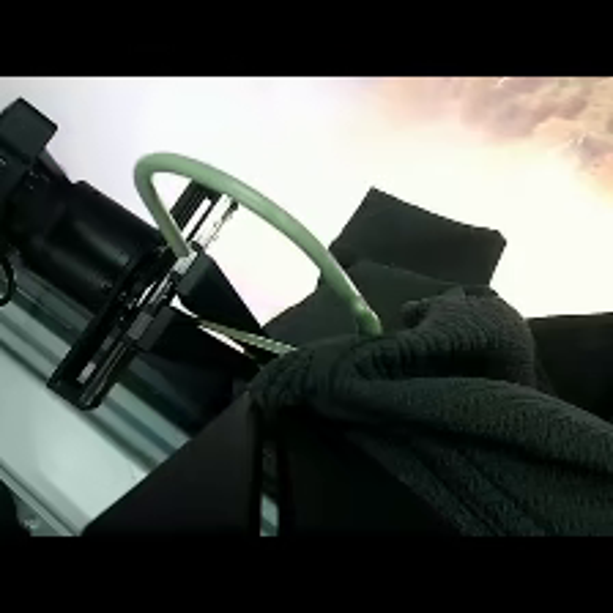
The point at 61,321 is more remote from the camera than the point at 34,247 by 281 mm.
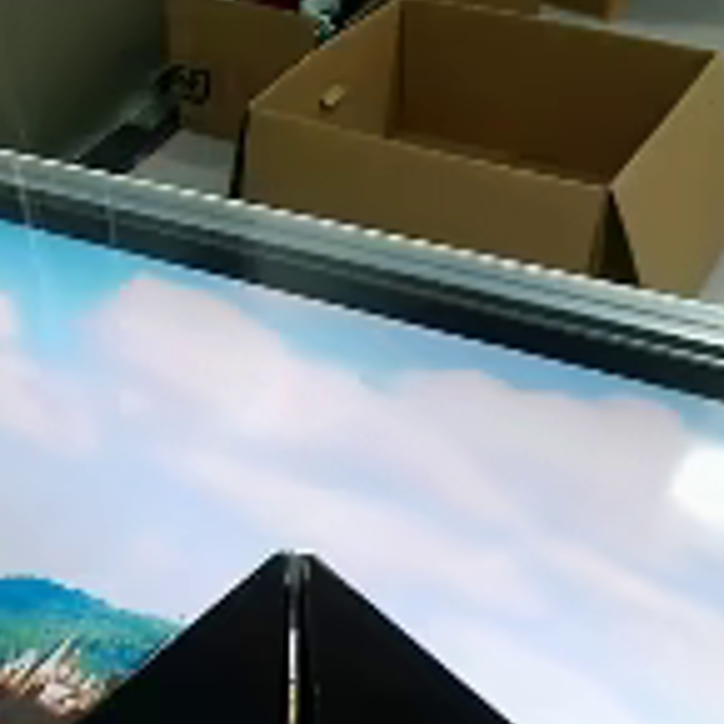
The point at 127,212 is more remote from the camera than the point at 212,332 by 179 mm.
